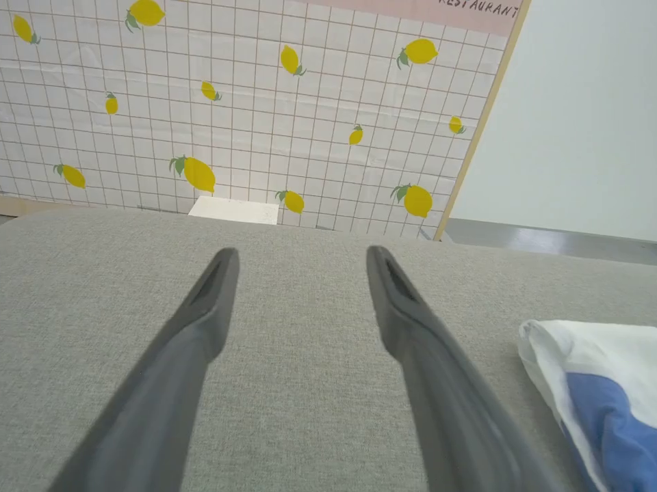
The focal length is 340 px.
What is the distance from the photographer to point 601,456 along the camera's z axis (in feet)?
0.690

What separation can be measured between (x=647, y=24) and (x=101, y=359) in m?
1.398

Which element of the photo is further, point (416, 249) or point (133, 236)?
point (416, 249)

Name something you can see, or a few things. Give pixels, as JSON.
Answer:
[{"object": "garment", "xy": [640, 389]}]

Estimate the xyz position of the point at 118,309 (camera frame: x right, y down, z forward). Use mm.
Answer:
(-167, 51, 250)

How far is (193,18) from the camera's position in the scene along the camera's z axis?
67.7cm

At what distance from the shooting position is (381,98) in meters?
0.812

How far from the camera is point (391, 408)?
0.722 ft

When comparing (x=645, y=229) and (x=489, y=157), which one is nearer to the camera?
(x=489, y=157)

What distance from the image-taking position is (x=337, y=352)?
0.822 feet

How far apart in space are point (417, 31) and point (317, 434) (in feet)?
2.704

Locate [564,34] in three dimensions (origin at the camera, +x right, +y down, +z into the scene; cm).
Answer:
(62.5, -56.1, 91.1)

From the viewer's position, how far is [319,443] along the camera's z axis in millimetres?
195

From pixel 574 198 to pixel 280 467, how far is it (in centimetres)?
136.7

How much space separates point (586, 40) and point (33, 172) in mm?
1555

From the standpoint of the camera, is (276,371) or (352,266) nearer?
(276,371)

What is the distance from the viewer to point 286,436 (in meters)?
0.194

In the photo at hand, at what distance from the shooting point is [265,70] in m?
0.751
